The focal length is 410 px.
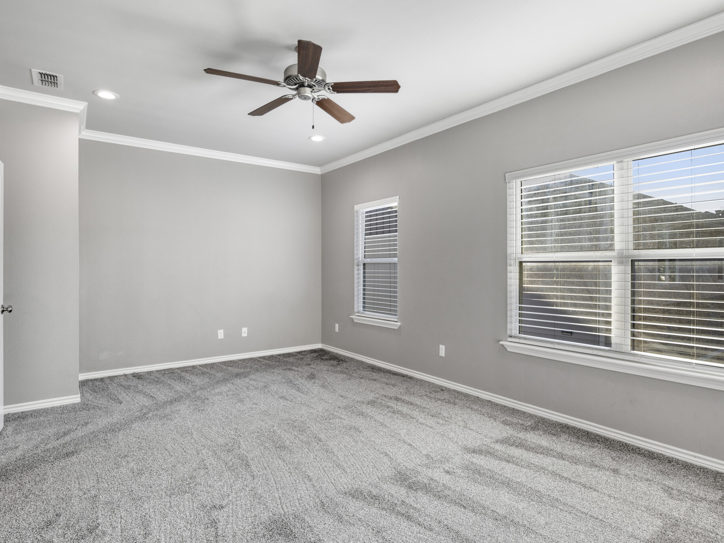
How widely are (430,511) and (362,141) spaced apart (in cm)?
386

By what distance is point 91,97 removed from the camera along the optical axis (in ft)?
11.7

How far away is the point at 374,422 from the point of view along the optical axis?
3.24 meters

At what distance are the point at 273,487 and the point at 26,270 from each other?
112 inches

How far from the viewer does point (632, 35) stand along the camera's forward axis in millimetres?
2579

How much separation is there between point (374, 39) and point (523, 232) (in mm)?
1917

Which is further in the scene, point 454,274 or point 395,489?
point 454,274

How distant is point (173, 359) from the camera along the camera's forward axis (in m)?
4.94

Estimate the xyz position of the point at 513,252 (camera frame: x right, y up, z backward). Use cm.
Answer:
(129, 16, -351)

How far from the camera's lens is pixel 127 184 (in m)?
4.66

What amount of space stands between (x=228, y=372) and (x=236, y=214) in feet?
6.58

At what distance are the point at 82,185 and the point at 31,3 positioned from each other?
95.8 inches

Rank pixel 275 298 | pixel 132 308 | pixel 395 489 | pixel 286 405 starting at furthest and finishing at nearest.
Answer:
pixel 275 298
pixel 132 308
pixel 286 405
pixel 395 489

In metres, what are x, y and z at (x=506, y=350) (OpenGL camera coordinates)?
(1.25, -0.68, -3.56)

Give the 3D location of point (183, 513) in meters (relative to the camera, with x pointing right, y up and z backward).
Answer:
(-0.88, -1.19, -2.04)

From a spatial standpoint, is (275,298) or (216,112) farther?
(275,298)

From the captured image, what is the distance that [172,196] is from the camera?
495 cm

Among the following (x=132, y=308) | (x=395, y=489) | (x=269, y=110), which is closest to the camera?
(x=395, y=489)

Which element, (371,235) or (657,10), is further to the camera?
(371,235)

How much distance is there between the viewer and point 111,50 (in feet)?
9.26

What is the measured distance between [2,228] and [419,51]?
3.37 meters

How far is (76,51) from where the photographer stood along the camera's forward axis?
284cm

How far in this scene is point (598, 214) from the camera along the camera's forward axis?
300 cm
